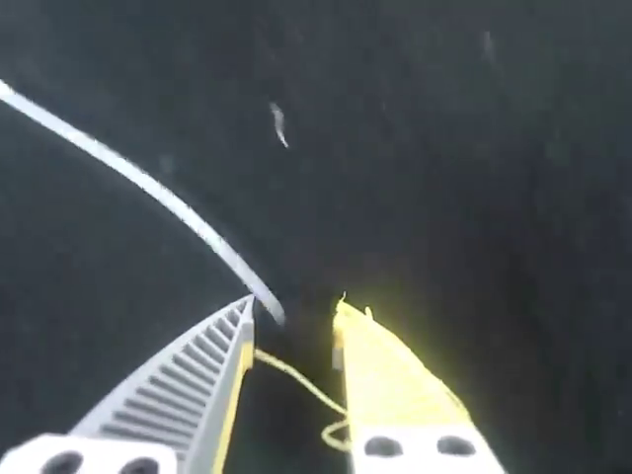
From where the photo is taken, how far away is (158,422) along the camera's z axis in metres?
0.083

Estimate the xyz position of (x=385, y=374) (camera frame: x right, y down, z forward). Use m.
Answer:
(0.017, 0.031, 0.096)

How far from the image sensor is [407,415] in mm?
84

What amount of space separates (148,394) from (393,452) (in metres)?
0.048

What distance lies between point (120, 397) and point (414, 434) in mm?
55

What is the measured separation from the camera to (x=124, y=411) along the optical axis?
0.083 meters

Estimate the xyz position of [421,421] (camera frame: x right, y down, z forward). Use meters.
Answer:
(0.021, 0.035, 0.083)

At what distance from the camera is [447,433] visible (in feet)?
0.255

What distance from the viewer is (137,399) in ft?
0.284

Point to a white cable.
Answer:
[148,187]

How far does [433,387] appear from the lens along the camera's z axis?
0.092 m

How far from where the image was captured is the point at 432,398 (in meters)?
0.089

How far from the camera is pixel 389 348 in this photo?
10.3 centimetres
